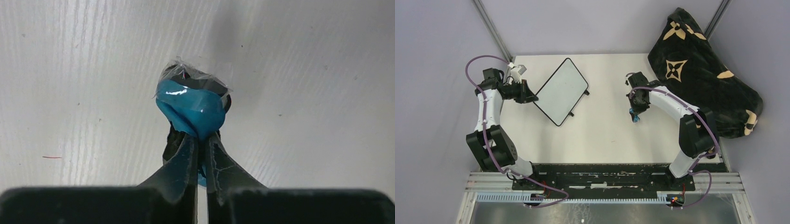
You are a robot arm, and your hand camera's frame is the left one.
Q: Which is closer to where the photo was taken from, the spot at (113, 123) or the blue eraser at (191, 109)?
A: The blue eraser at (191, 109)
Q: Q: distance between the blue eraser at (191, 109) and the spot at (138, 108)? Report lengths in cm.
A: 10.3 centimetres
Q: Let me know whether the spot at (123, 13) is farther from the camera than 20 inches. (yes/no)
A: No
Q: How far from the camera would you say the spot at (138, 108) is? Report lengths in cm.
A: 22.1 centimetres
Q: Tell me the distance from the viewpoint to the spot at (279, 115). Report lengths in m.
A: 0.223 metres
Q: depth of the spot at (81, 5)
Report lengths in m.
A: 0.177 metres
